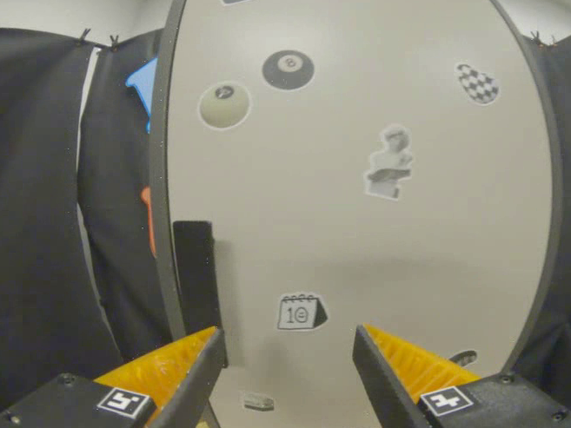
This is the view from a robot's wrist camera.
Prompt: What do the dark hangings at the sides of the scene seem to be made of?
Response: They seem to be made of black fabric.

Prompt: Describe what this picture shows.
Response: A gripper with orange-yellow fingers faces a pale grey panel with a dark handle and several stickers, including an eight ball and a calendar, with black cloth hanging on both sides.

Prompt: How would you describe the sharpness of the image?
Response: Slightly soft and grainy

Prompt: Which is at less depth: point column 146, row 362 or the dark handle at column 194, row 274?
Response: Point column 146, row 362

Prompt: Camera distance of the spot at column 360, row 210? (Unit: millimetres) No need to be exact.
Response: 217 millimetres

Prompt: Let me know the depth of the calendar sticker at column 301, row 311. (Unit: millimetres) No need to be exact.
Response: 233 millimetres

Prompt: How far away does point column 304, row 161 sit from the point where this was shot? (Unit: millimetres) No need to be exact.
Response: 218 millimetres

